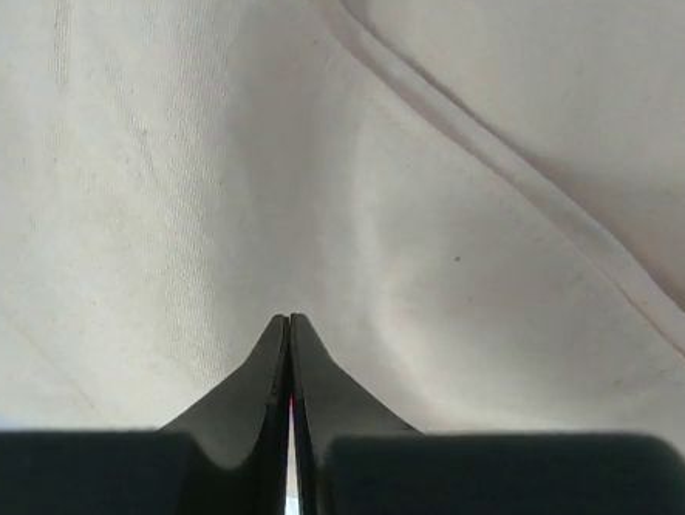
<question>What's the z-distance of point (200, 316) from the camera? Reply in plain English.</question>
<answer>I'd estimate 17.5 cm.</answer>
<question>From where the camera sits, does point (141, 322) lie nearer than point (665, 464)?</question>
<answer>no</answer>
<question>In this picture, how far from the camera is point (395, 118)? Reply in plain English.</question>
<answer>Roughly 16.0 cm.</answer>
